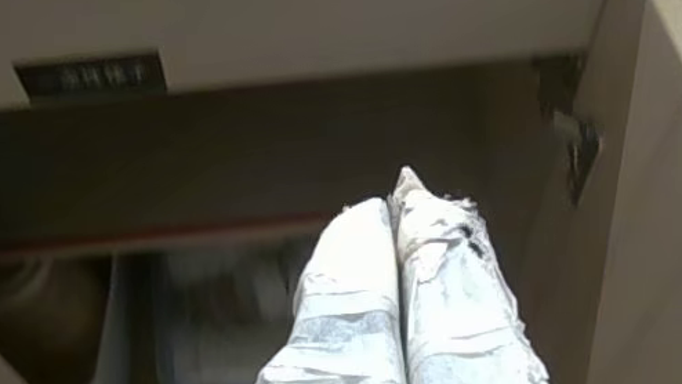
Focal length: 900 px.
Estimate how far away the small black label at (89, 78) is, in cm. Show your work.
Physical span ≈ 6.6 cm
Edge pixels: (22, 84), (163, 72)
Span in pixels = √((163 − 22)² + (84 − 72)²) = 142 px
Distance = focal length × physical span / span in pixels = 900 × 6.6 / 142 = 41.8 cm
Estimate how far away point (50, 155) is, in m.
0.800
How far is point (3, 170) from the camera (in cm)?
79.3
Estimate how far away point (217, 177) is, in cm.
79.2
